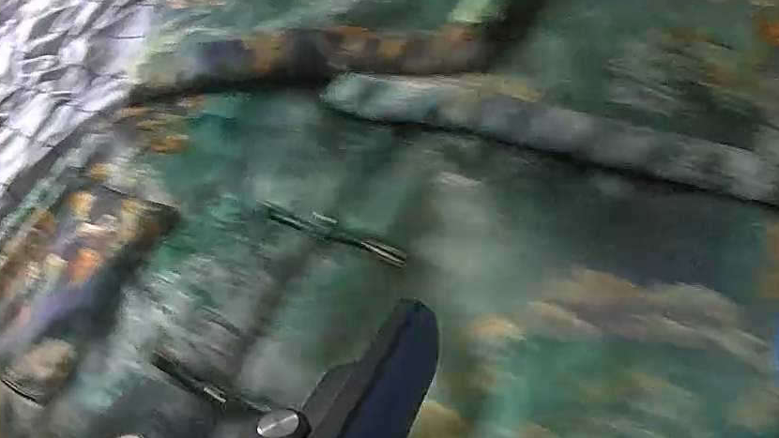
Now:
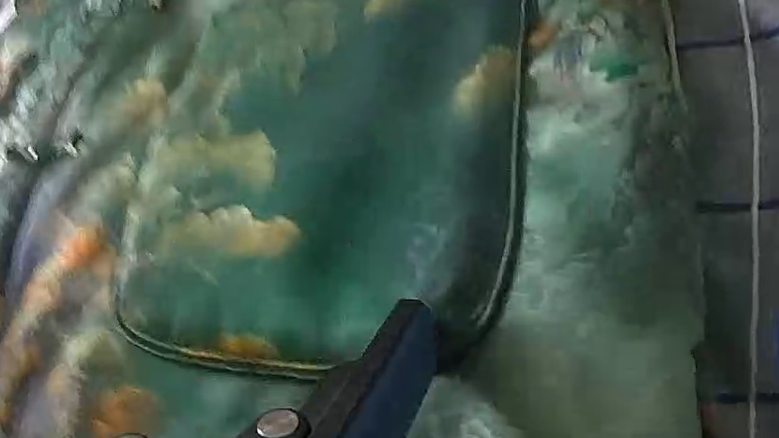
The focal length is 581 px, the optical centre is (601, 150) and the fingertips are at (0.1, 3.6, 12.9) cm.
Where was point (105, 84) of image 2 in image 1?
[330, 352]
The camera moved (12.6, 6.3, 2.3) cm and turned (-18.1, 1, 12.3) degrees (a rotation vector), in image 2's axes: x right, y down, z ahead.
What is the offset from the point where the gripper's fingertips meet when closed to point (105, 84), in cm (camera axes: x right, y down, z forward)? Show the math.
Same point in image 1: (330, 352)
Lens distortion: too large to triangulate
Estimated depth ≈ 18.5 cm
Right of the camera ≈ -21.9 cm
Down from the camera ≈ -2.9 cm
Offset = (right, down, depth) - fingertips = (-21.9, -2.9, 18.5) - (0.1, 3.6, 12.9) = (-22.0, -6.5, 5.6) cm
If I closed now, would that point be between the fingertips? no
